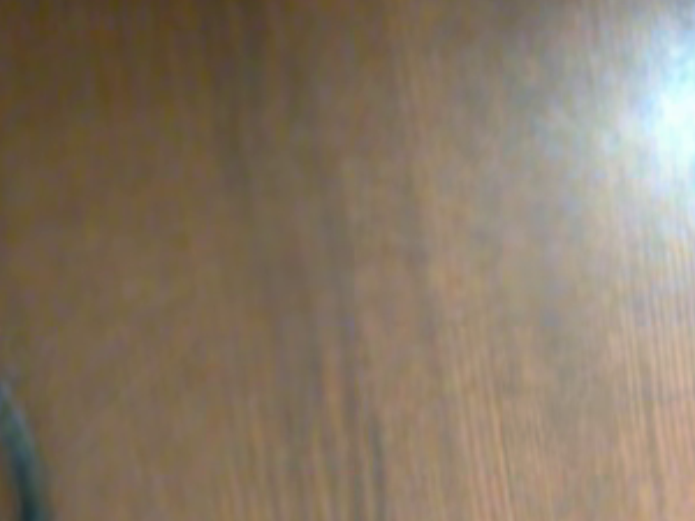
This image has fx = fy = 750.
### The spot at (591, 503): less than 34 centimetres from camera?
Yes.

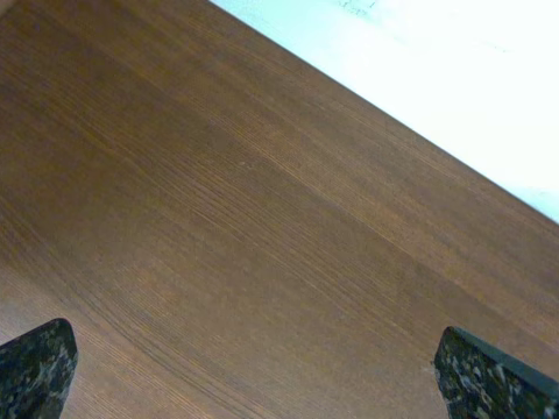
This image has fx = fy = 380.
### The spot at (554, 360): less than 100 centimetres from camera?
Yes.

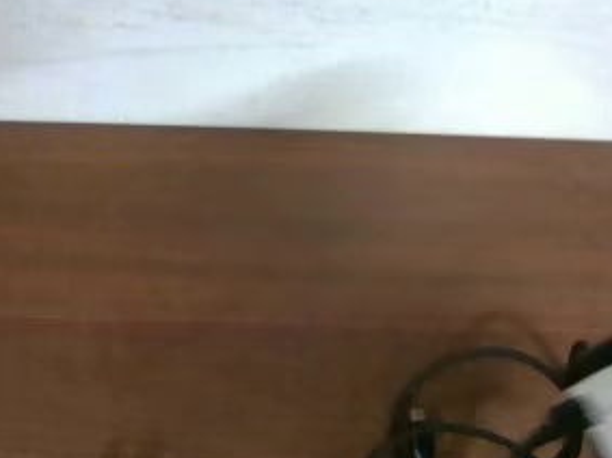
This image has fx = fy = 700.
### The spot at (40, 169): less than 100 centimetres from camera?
Yes.

